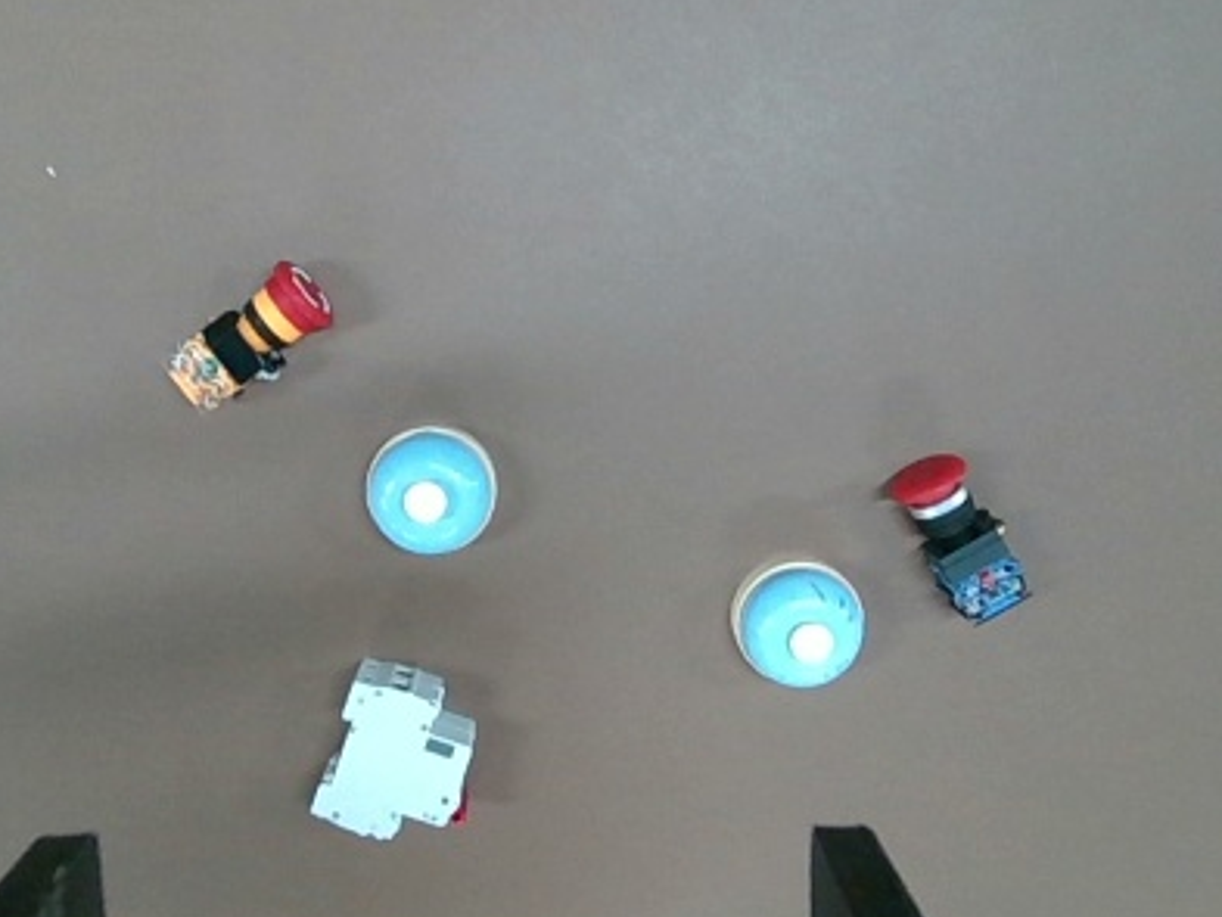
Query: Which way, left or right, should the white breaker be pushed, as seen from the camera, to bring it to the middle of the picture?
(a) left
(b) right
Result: b
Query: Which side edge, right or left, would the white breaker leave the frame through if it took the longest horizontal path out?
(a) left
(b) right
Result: b
